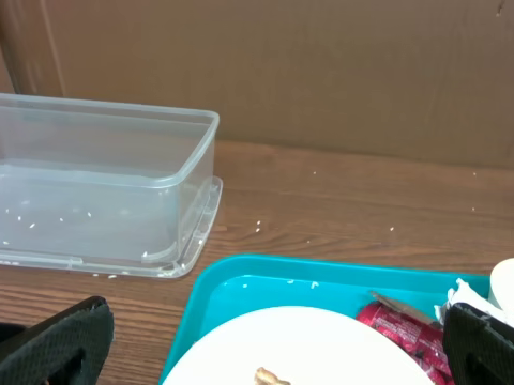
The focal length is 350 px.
So is the white plate near (x=319, y=349) left of the fingers, or right of them?
Right
Still short of the teal tray near (x=251, y=282) after the jaws advance 30 cm straight ahead?
No
How much more forward travel do the fingers need to be level with the white plate near (x=319, y=349)?
11.1 cm
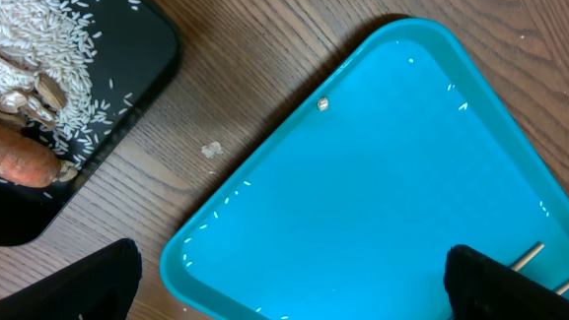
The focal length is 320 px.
So is the black tray near (x=136, y=59) left of the fingers, or right of them?
Left
Still short of the teal tray near (x=392, y=176) after the jaws advance 30 cm straight ahead?
No
How much more forward travel do the fingers need to be level with the black tray near (x=136, y=59)?
14.3 cm
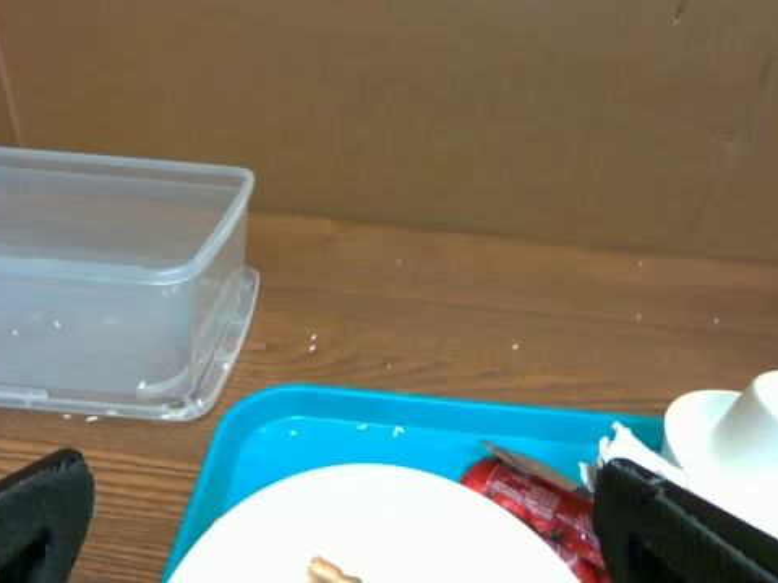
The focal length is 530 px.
So is the tray near (x=302, y=428) left of the fingers, or right of them?
Left
Still short of the red wrapper near (x=540, y=502) after the jaws advance 6 cm straight ahead?
Yes
How much more forward travel do the fingers need to be level with the tray near (x=302, y=428)?
18.8 cm
